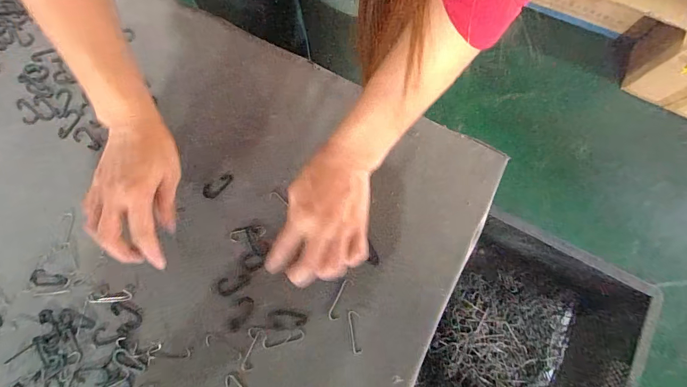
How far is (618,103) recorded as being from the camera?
1.252 meters

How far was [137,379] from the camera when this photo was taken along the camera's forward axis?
1.195ft

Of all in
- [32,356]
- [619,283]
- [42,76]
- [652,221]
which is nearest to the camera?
[32,356]

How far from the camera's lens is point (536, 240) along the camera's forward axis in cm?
48.6

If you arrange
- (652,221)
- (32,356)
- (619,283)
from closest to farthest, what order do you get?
(32,356) < (619,283) < (652,221)

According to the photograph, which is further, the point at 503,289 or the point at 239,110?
the point at 503,289

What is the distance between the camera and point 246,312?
0.383 m

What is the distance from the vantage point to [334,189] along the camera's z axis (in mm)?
326

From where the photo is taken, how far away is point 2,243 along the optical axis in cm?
38.6

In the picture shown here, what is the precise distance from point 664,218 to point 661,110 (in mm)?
342

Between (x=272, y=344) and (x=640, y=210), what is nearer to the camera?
(x=272, y=344)

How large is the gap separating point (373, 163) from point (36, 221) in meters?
0.379

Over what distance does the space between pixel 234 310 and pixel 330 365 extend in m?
0.114

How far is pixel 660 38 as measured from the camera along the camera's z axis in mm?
1067

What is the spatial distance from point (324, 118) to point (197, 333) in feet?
0.901

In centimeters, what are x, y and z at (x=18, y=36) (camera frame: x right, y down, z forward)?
(-40.9, -19.7, 43.9)

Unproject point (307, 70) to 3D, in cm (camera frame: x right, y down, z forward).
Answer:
(-4.5, -15.0, 44.2)

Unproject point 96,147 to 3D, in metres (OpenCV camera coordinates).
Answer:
(-0.290, -0.054, 0.414)

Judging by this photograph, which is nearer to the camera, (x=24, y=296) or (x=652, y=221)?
(x=24, y=296)

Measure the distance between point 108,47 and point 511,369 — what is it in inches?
22.07

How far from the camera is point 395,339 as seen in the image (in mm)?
383

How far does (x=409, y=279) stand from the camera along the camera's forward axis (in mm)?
395

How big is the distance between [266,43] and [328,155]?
0.209 m
